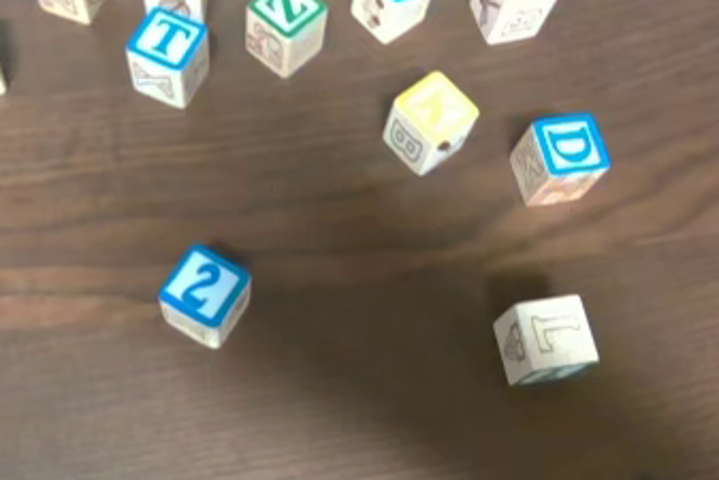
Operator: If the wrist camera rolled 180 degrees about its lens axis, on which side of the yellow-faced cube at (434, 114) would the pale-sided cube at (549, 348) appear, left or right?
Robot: left
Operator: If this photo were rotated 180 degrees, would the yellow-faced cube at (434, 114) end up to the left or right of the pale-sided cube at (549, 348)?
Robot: right
